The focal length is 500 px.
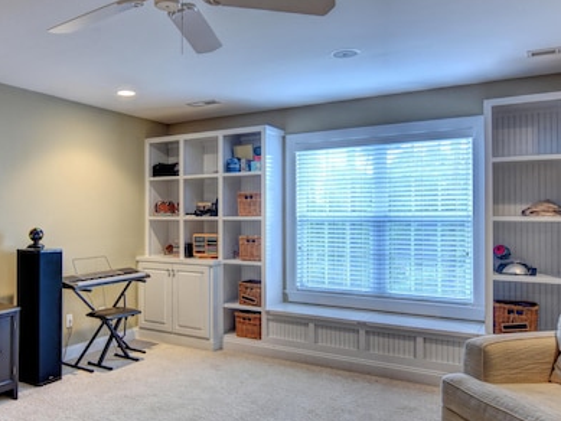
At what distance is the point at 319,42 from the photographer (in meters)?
3.14

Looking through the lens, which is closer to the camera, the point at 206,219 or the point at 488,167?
the point at 488,167

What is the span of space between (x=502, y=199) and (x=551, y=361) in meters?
1.64

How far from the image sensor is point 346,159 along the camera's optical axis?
4877 millimetres

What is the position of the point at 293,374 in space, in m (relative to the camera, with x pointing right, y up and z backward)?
(0.09, -1.37, -4.21)

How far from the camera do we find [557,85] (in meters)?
4.04

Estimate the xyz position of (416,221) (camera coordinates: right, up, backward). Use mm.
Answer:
(1179, -95, -4602)

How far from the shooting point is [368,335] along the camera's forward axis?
434cm

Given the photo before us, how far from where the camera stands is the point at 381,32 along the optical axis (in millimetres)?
3011

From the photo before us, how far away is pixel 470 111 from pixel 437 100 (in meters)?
0.29

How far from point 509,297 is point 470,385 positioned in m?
1.73

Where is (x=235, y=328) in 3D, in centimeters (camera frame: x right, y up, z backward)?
(-46, -118, -498)

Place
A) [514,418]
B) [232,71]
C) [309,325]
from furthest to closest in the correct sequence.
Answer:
[309,325]
[232,71]
[514,418]

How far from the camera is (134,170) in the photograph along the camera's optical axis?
5.24 metres

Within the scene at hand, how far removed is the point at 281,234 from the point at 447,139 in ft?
5.80

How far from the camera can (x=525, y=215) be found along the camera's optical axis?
154 inches

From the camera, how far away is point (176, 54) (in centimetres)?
324

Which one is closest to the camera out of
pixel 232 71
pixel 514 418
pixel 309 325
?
pixel 514 418

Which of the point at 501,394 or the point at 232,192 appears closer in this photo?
the point at 501,394

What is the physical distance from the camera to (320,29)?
292 cm

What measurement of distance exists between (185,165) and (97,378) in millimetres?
2335

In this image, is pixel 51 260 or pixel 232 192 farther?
pixel 232 192

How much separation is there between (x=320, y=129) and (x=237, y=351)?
2323 millimetres
